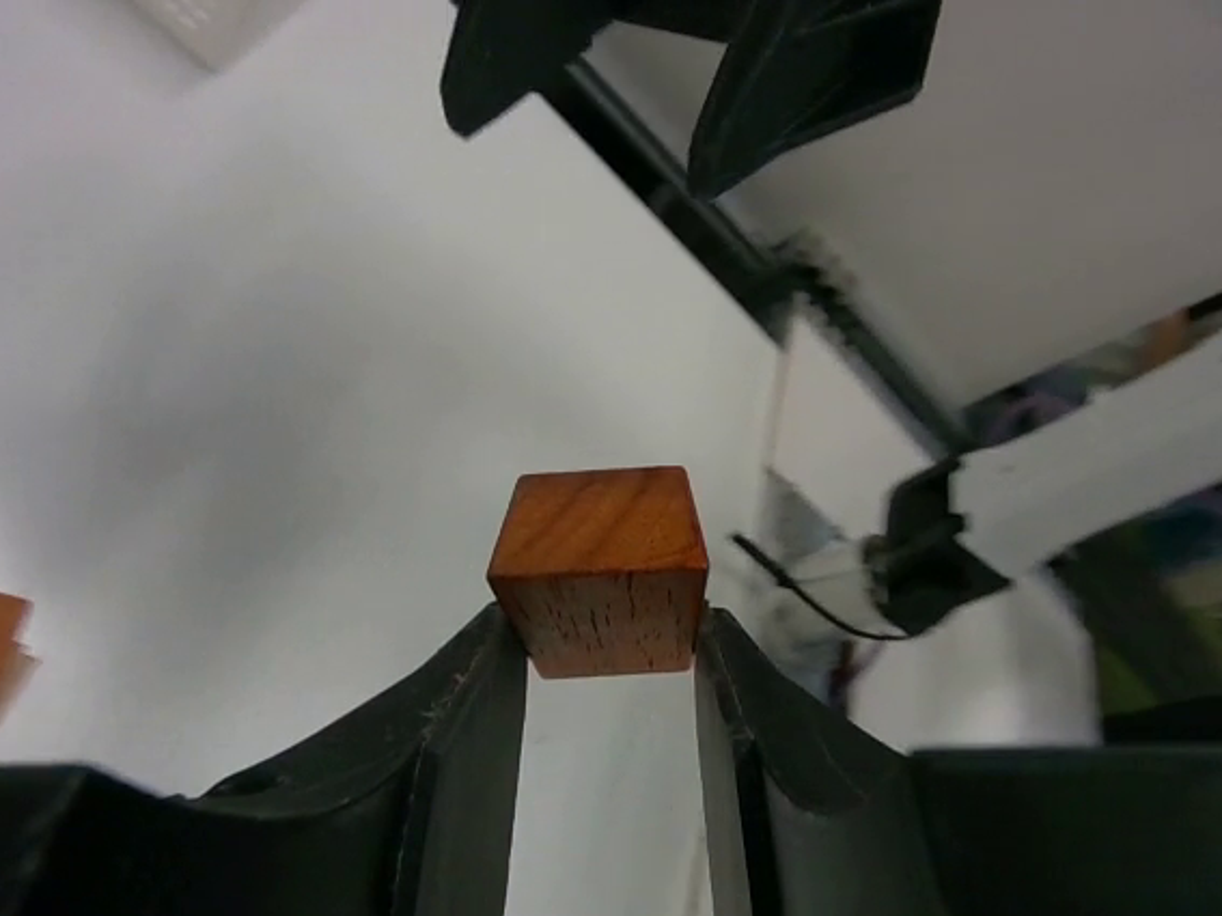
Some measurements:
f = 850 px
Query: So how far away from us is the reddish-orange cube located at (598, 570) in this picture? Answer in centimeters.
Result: 12.0 cm.
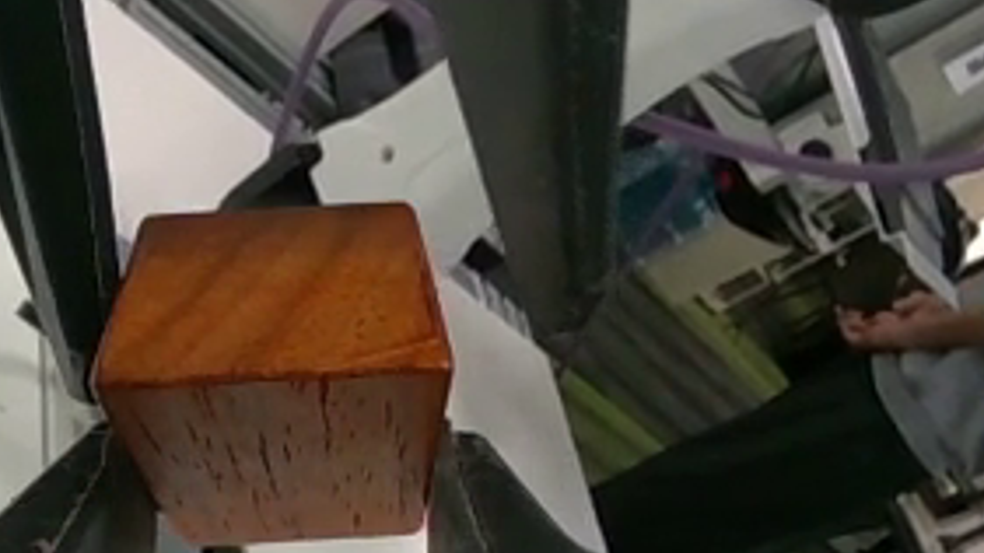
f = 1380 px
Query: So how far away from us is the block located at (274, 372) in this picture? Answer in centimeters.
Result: 12.1 cm.
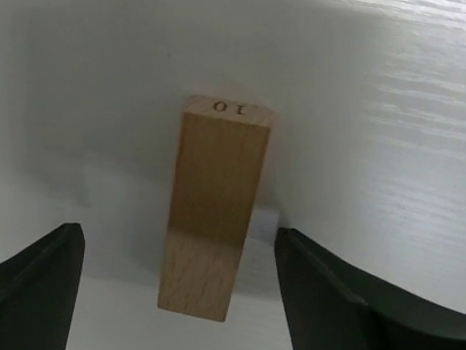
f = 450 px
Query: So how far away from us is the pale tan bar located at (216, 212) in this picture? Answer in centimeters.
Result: 13.5 cm.
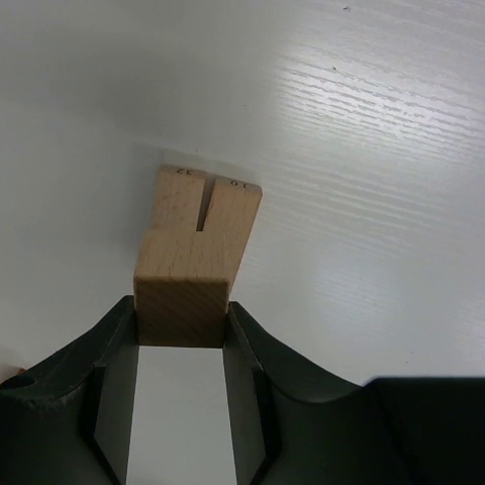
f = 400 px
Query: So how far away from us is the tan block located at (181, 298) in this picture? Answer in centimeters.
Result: 12.3 cm.
